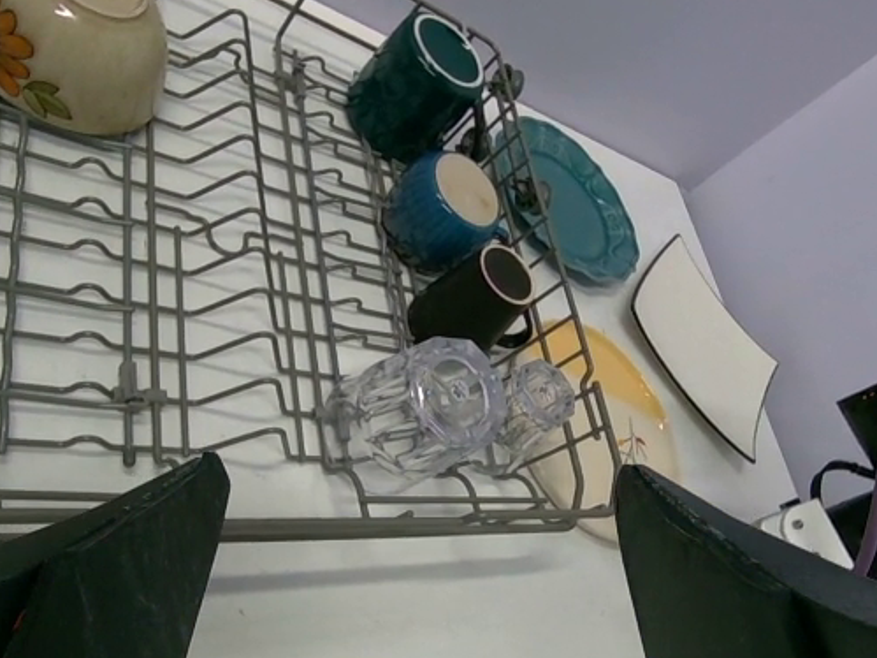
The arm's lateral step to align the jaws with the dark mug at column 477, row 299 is one inch to the right.
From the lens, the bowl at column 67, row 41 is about fourteen inches away.
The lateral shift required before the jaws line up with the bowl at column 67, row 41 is eight inches to the left.
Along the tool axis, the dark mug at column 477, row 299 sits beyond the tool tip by ten inches.
